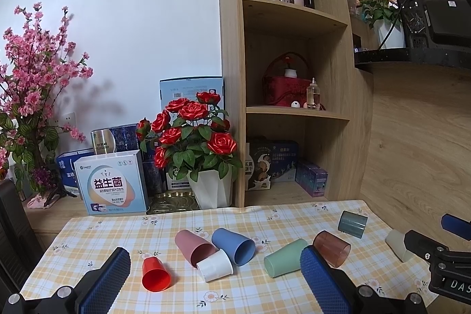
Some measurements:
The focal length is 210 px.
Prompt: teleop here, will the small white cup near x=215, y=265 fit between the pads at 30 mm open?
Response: no

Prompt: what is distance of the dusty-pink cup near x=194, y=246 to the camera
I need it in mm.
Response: Somewhere near 471 mm.

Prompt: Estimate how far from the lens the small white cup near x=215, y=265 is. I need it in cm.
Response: 43.5 cm.

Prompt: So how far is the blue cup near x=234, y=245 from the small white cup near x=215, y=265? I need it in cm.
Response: I'd say 7.0 cm.

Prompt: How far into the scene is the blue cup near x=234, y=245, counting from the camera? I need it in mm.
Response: Looks like 474 mm.

